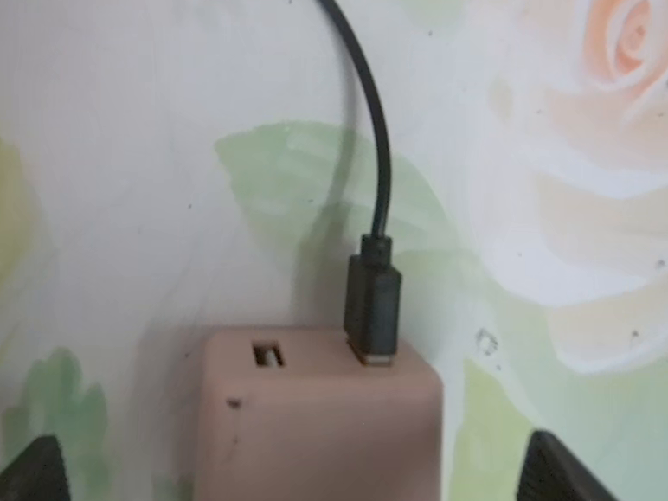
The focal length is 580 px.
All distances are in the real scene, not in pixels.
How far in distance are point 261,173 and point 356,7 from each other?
0.035 metres

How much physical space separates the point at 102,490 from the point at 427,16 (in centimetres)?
10.6

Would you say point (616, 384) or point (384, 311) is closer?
point (384, 311)

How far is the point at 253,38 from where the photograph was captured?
0.343 feet

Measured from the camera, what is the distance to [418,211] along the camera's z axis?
0.392ft

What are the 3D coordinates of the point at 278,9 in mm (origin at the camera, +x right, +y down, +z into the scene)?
(-11, -43, 104)

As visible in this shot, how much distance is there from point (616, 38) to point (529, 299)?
0.055 meters

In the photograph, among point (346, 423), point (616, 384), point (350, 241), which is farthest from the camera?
point (616, 384)

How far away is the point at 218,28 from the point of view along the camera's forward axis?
10.3cm

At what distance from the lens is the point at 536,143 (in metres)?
0.122

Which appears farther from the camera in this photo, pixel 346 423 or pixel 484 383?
pixel 484 383

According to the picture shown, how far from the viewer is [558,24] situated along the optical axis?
4.62 inches

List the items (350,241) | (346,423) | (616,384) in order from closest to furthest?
1. (346,423)
2. (350,241)
3. (616,384)

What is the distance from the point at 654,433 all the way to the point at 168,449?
10.6 centimetres

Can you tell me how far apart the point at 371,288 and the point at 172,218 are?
39 millimetres

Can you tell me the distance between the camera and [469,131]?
4.65 inches

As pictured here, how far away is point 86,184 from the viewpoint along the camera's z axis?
0.104 m

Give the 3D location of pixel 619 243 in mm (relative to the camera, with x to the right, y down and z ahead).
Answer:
(61, -3, 131)

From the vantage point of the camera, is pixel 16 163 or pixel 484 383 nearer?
pixel 16 163

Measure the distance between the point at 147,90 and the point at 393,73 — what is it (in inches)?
1.86

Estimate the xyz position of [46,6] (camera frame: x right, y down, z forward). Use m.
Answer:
(-0.051, -0.041, 0.096)

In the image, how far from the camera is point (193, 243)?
0.111m

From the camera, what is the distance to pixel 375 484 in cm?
9.8
